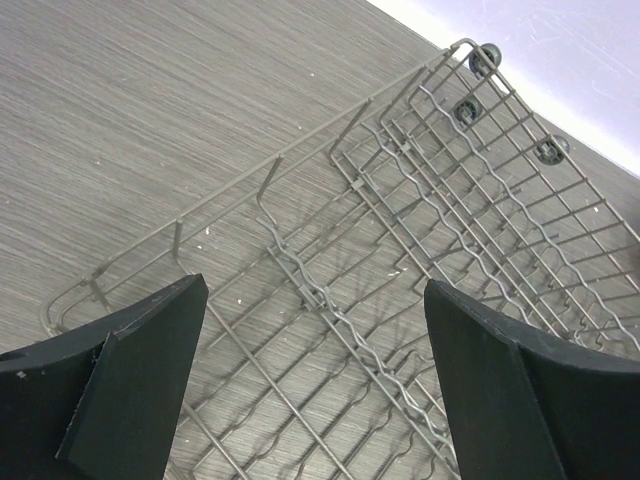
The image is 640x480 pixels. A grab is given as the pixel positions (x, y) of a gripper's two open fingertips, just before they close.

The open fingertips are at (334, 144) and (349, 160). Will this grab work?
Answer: No

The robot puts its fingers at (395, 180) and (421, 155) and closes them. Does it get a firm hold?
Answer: No

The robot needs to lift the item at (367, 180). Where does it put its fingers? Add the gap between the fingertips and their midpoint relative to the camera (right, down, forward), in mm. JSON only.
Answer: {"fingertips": [[358, 187], [386, 158]], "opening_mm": 50, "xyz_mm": [52, -67, 383]}

